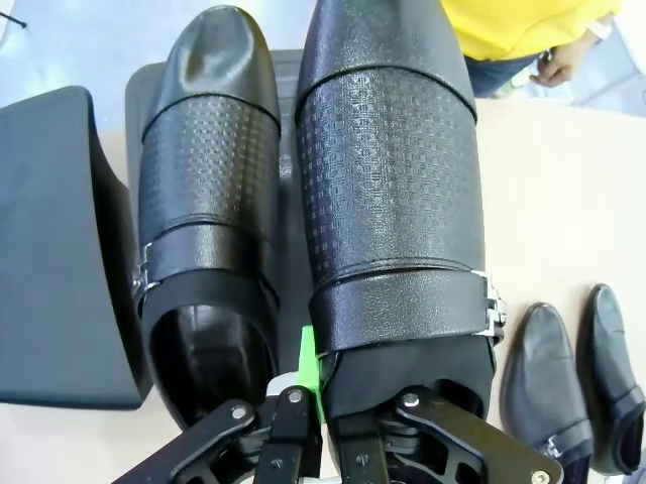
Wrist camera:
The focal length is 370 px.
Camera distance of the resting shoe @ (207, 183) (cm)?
The camera is 16.3 centimetres from the resting shoe @ (207, 183).
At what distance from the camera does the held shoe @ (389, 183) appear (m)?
The depth is 0.106 metres.
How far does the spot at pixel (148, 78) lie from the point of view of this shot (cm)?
Estimated at 21.0 centimetres.
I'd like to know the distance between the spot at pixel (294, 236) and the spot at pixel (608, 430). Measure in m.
My estimate is 0.445 metres.
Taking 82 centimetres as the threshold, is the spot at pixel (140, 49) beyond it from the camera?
Yes
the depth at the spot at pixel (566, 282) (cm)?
Roughly 38.1 centimetres.
